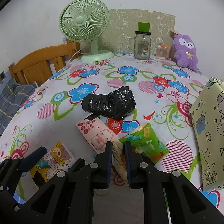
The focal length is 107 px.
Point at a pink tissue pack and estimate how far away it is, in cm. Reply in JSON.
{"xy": [95, 134], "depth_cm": 15.9}
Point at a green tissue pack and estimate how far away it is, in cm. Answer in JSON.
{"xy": [145, 146], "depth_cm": 13.2}
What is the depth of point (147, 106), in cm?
21.5
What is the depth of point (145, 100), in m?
0.23
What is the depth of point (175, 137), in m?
0.16
